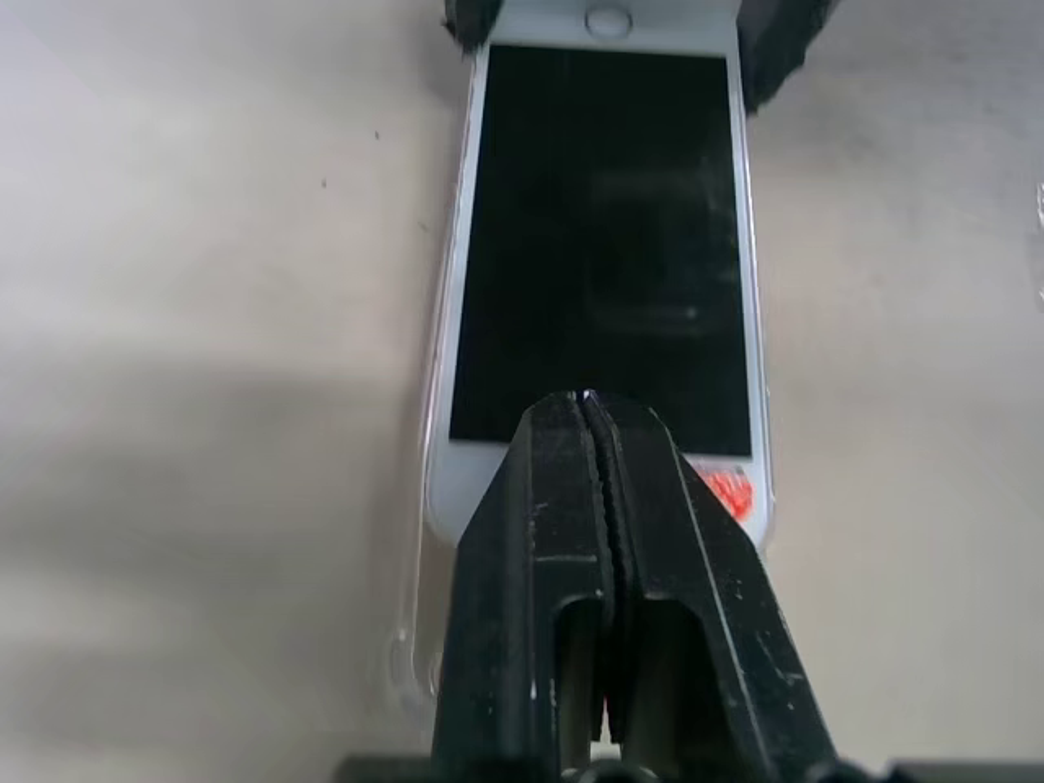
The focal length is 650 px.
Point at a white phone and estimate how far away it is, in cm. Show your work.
Pixel: (599, 273)
Edges: (444, 273), (754, 273)
Size in the image = 754 − 444 = 310 px
True size ≈ 5.4 cm
Depth = focal length × true size ÷ size in the image = 650 × 5.4 ÷ 310 = 11.3 cm
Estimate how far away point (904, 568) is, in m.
0.098
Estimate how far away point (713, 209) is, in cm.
11.6
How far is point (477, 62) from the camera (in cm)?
12.6
